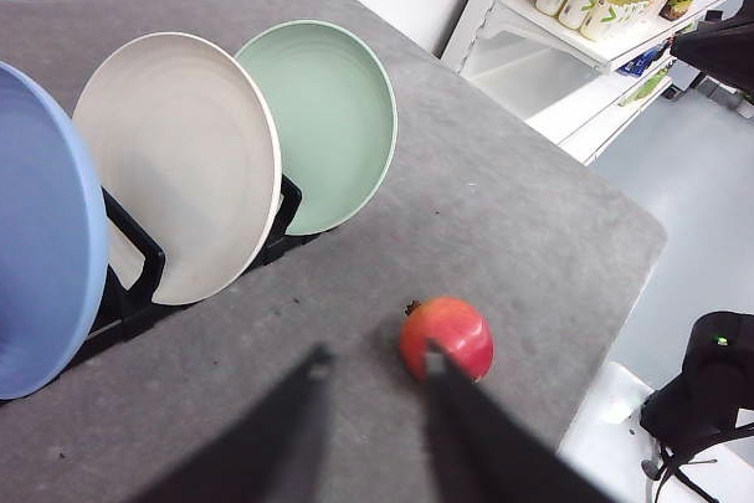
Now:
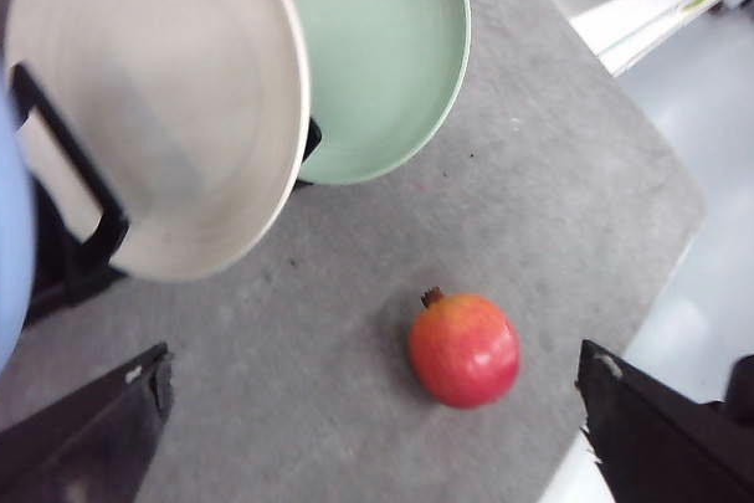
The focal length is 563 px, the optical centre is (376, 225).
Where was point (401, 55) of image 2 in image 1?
[353, 128]
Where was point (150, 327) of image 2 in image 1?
[188, 351]
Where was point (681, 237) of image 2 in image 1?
[644, 259]
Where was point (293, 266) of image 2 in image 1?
[297, 303]
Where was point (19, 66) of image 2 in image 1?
hidden
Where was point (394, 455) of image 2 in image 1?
[403, 439]
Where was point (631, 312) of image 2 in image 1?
[606, 320]
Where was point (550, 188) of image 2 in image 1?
[512, 230]
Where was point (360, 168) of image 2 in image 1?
[337, 215]
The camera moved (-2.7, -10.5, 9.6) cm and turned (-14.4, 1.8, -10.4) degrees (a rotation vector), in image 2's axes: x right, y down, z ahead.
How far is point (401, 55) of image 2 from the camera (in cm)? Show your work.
Match in image 1: (353, 128)
Lens distortion: small
Without the rotation = (353, 128) rotated by (14.4, -1.8, 10.4) degrees = (366, -32)
Disparity in y = -32 − 55 = -87 px
Pixels from centre = -32 − 225 = -257 px
Depth = (focal length × move down − pixels from centre × move ahead) / disparity = (563 × (-10.5) − (-257) × 9.6) / (-87) = (-5911.5 − (-2467.2)) / (-87) = -3444.3 / (-87) = 39.6 cm
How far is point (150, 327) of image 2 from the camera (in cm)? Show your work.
Match in image 1: (188, 351)
Lens distortion: small
Without the rotation = (188, 351) rotated by (14.4, -1.8, 10.4) degrees = (165, 172)
Disparity in y = 172 − 327 = -155 px
Pixels from centre = 172 − 225 = -53 px
Depth = (focal length × move down − pixels from centre × move ahead) / disparity = (563 × (-10.5) − (-53) × 9.6) / (-155) = (-5911.5 − (-508.8)) / (-155) = -5402.7 / (-155) = 34.9 cm
